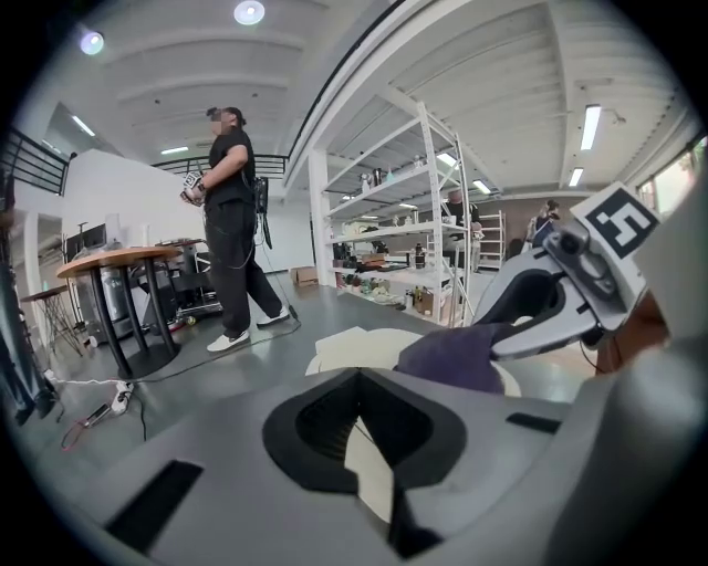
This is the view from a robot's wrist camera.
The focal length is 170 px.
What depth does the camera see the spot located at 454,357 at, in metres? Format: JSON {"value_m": 0.12}
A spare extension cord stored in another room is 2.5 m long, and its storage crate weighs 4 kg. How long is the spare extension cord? The spare extension cord is 2.5 m long.
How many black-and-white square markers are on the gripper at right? one
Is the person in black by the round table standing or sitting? standing
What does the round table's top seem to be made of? It seems to be made of wood.
